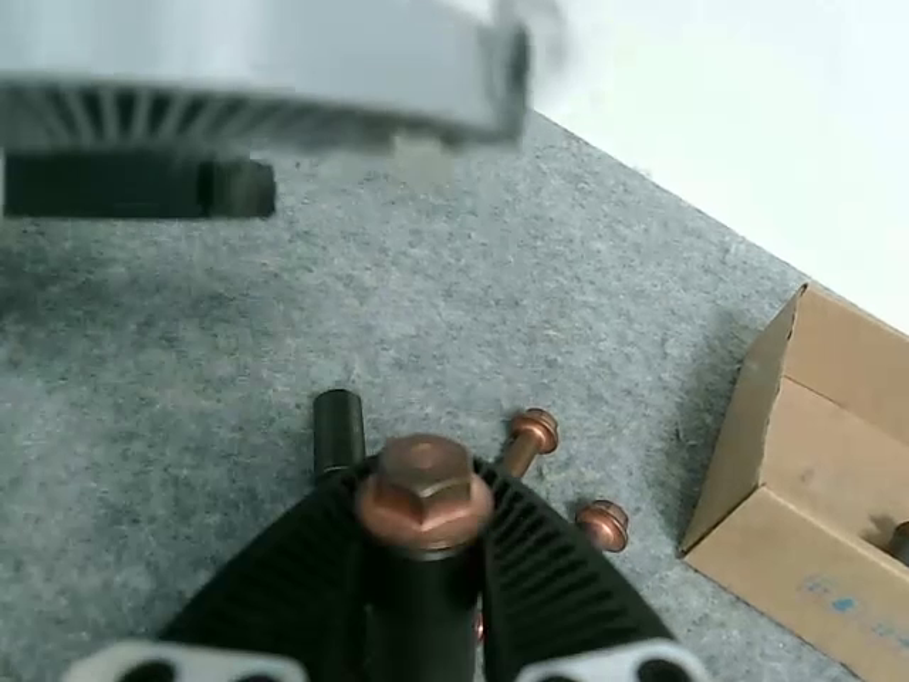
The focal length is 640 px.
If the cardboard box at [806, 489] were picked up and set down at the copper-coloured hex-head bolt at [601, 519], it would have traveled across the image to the left.
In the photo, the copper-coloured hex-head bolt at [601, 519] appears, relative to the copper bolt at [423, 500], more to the right.
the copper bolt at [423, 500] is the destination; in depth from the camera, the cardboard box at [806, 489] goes closer
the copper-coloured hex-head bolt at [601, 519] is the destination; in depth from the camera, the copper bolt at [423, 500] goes farther
